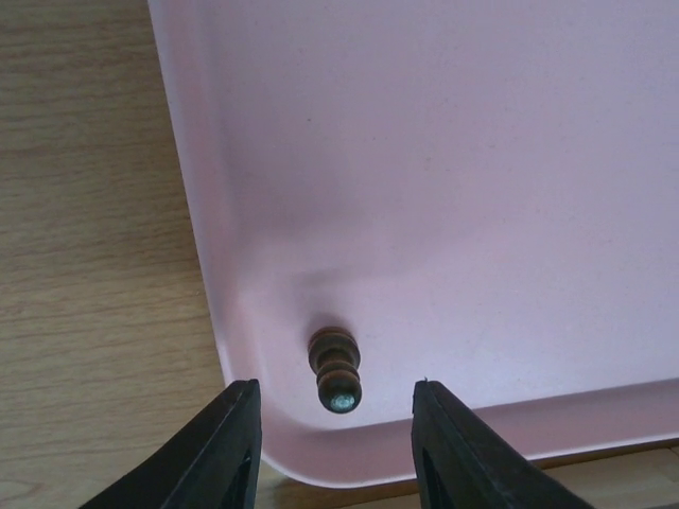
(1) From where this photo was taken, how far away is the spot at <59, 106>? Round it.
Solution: The spot at <59, 106> sits about 11 centimetres away.
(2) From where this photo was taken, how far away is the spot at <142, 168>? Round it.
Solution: The spot at <142, 168> sits about 11 centimetres away.
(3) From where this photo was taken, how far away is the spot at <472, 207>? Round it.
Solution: The spot at <472, 207> sits about 12 centimetres away.
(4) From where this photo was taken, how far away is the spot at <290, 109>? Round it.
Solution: The spot at <290, 109> sits about 11 centimetres away.
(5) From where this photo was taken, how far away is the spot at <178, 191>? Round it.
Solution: The spot at <178, 191> sits about 11 centimetres away.
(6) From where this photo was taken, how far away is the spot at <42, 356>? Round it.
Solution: The spot at <42, 356> sits about 12 centimetres away.
